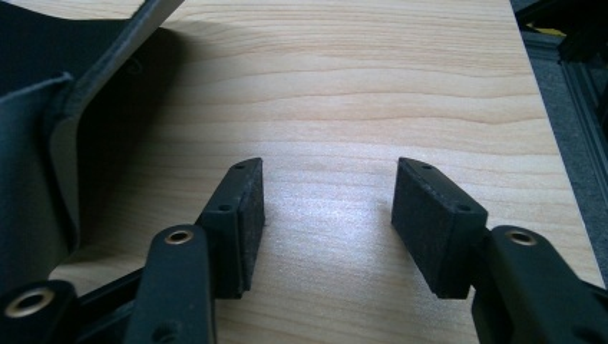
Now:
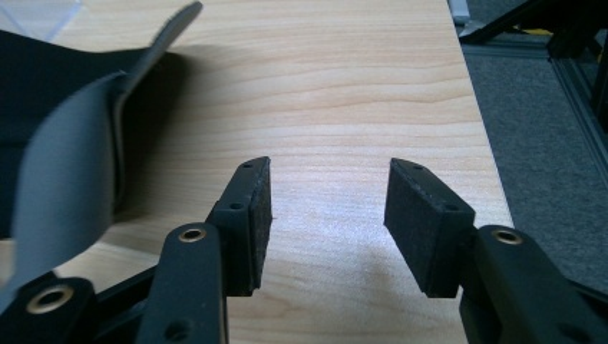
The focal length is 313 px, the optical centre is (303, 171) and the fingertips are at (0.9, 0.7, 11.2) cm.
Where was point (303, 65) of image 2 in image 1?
[331, 59]
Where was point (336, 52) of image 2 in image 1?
[373, 46]
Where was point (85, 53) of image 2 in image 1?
[56, 19]
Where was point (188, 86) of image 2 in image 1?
[184, 75]
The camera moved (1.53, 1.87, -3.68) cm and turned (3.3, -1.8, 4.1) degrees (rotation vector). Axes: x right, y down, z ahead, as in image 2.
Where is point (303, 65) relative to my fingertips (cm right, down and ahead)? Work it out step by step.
Match in image 1: (331, 59)
Lens distortion: small
Corrected for the turn = (331, 59) rotated by (-3.3, 1.8, -4.1) degrees = (333, 77)
Disparity in x = 333 - 303 = 30 px
Pixels from centre = 333 - 303 = 30 px
Depth = (focal length · move right - pixels from centre · move ahead) / disparity = (313 · 1.53 - 30 · (-3.68)) / 30 = (478.89 - (-110.4)) / 30 = 589.29 / 30 = 19.6 cm
Right of the camera = (x - centre x) · depth / focal length = (303 - 303) · 19.6 / 313 = 0.0 cm
Down from the camera = (y - centre y) · depth / focal length = (65 - 171) · 19.6 / 313 = -6.6 cm
From the fingertips = (right, down, depth) - fingertips = (0.0, -6.6, 19.6) - (0.9, 0.7, 11.2) = (-0.9, -7.3, 8.4) cm
Would the fingertips close on that exact spot? no
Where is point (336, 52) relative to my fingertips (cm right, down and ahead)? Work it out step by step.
Match in image 1: (373, 46)
Lens distortion: small
Corrected for the turn = (373, 46) rotated by (-3.3, 1.8, -4.1) degrees = (373, 61)
Disparity in x = 373 - 336 = 37 px
Pixels from centre = 373 - 303 = 70 px
Depth = (focal length · move right - pixels from centre · move ahead) / disparity = (313 · 1.53 - 70 · (-3.68)) / 37 = (478.89 - (-257.6)) / 37 = 736.49 / 37 = 19.9 cm
Right of the camera = (x - centre x) · depth / focal length = (336 - 303) · 19.9 / 313 = 2.1 cm
Down from the camera = (y - centre y) · depth / focal length = (52 - 171) · 19.9 / 313 = -7.6 cm
From the fingertips = (right, down, depth) - fingertips = (2.1, -7.6, 19.9) - (0.9, 0.7, 11.2) = (1.2, -8.3, 8.7) cm
Would the fingertips close on that exact spot? no
